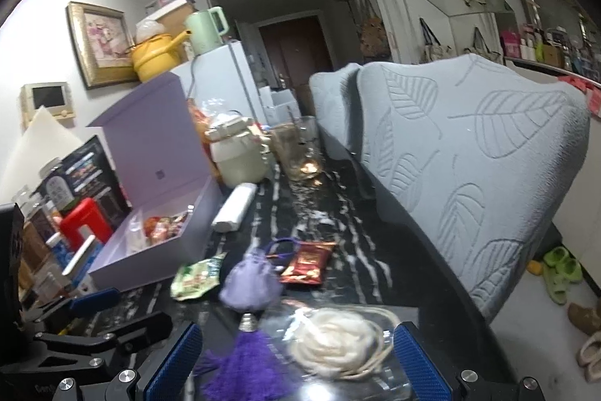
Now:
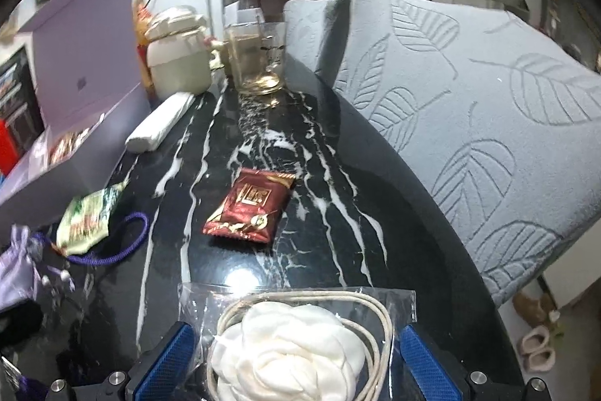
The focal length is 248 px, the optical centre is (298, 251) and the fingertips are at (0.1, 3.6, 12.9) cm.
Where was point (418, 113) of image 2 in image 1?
[421, 173]
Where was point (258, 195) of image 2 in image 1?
[312, 258]
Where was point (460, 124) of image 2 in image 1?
[448, 176]
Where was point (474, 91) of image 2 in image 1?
[454, 145]
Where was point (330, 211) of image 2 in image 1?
[357, 262]
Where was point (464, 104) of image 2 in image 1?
[448, 159]
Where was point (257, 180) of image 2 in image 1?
[311, 248]
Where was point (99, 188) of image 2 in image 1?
[201, 258]
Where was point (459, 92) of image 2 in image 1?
[444, 149]
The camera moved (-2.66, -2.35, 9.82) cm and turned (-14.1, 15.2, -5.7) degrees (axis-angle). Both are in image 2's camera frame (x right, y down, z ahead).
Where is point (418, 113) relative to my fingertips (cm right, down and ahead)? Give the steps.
In image 1: (421, 173)
Lens distortion: too large to triangulate
Depth ≈ 22.8 cm
Right of the camera ≈ 13.8 cm
Down from the camera ≈ -15.8 cm
Offset = (right, down, depth) - fingertips = (13.8, -15.8, 22.8) - (0.1, 3.6, 12.9) = (13.7, -19.4, 9.9) cm
Is that point where the fingertips would close? no
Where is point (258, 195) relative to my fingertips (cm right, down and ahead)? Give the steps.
In image 1: (312, 258)
Lens distortion: small
Corrected for the turn = (312, 258) rotated by (14.1, -15.2, 5.7) degrees = (247, 193)
Parallax in x = 247 - 258 = -11 px
Pixels from centre = 247 - 298 = -51 px
Depth = (focal length * move right - pixels from centre * move ahead) / parallax = (248 * (-2.66) - (-51) * 9.82) / (-11) = (-659.68 - (-500.82)) / (-11) = -158.86 / (-11) = 14.4 cm
Right of the camera = (x - centre x) * depth / focal length = (258 - 298) * 14.4 / 248 = -2.3 cm
Down from the camera = (y - centre y) * depth / focal length = (195 - 251) * 14.4 / 248 = -3.3 cm
Offset = (right, down, depth) - fingertips = (-2.3, -3.3, 14.4) - (0.1, 3.6, 12.9) = (-2.4, -6.9, 1.5) cm
Is that point where the fingertips would close? no
